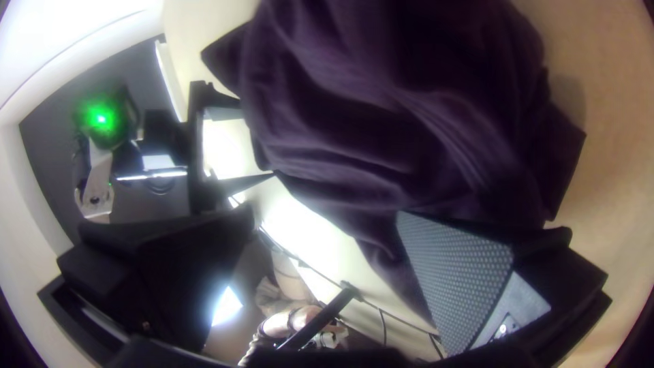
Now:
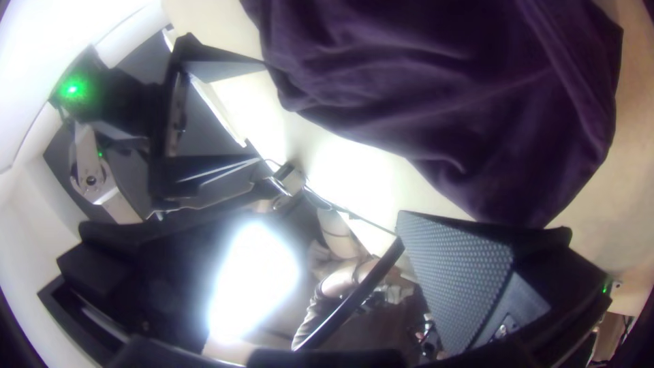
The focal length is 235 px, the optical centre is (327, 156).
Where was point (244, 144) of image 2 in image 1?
[209, 174]
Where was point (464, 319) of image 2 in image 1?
on the gripper
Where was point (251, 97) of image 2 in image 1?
[222, 133]
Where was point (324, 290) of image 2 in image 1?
[265, 330]
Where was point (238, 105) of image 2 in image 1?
[209, 136]
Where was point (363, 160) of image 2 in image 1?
[315, 217]
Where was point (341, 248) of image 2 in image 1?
[291, 289]
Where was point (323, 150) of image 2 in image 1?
[278, 204]
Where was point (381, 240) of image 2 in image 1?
[327, 290]
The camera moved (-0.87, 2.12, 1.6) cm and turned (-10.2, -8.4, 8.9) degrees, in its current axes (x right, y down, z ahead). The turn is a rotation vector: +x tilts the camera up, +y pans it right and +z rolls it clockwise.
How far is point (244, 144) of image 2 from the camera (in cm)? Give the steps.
In image 1: (209, 174)
Lens distortion: too large to triangulate
Depth by eye ≈ 85.9 cm
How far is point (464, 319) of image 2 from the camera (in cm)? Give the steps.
In image 1: it moves with the camera, so can't triangulate
Depth by eye ≈ 4.9 cm
